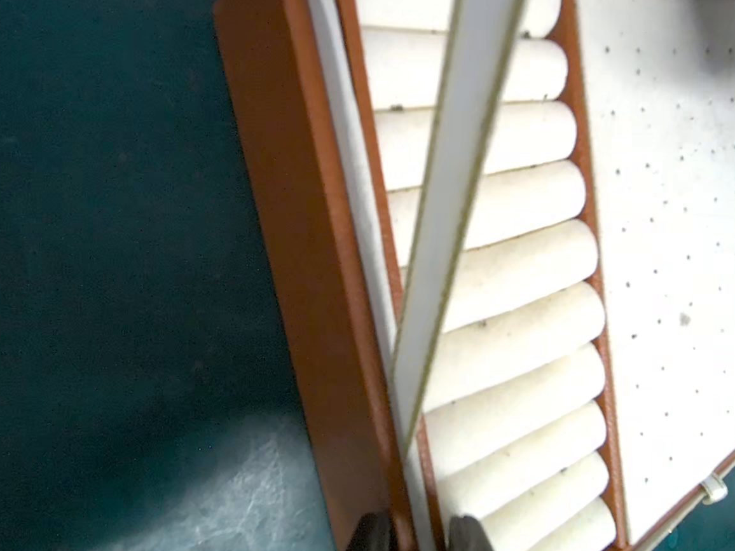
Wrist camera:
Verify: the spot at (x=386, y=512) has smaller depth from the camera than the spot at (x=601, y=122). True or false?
true

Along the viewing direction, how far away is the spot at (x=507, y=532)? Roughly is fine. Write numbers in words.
ten centimetres

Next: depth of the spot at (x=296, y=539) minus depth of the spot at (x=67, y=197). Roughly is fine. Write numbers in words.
two centimetres

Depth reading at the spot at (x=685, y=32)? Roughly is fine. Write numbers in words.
thirteen centimetres

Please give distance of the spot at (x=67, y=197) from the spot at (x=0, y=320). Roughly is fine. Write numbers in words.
three centimetres

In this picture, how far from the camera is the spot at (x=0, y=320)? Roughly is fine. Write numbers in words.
eleven centimetres

